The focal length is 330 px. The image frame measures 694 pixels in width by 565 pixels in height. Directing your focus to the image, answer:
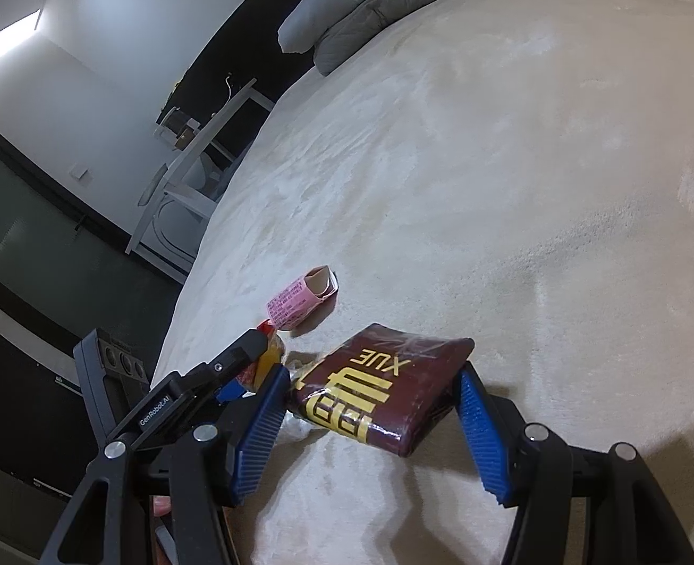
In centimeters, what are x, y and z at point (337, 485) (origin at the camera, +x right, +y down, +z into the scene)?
(-0.8, 12.2, 17.0)

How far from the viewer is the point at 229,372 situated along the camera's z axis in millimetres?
194

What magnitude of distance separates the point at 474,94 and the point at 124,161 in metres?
1.959

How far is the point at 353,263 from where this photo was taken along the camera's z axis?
10.49 inches

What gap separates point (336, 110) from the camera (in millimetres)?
593

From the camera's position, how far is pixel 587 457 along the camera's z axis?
61mm

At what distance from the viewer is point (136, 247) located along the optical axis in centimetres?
128.2

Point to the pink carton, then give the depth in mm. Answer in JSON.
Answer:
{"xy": [298, 304], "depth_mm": 251}

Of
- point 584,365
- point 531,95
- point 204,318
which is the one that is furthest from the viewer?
point 204,318

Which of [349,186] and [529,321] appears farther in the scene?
[349,186]

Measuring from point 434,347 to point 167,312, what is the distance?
1.672 meters

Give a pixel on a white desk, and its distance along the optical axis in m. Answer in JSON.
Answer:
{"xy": [197, 149], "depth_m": 1.124}

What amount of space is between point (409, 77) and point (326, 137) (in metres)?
0.181

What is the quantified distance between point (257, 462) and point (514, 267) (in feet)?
0.507

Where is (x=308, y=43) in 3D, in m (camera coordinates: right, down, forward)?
(-0.168, -0.935, 1.027)

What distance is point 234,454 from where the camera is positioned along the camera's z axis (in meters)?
0.069

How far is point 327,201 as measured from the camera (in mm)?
357

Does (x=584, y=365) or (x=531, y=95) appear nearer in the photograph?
(x=584, y=365)

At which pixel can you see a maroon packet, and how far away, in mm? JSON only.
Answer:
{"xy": [383, 389], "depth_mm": 101}

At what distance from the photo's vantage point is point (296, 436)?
0.218 meters
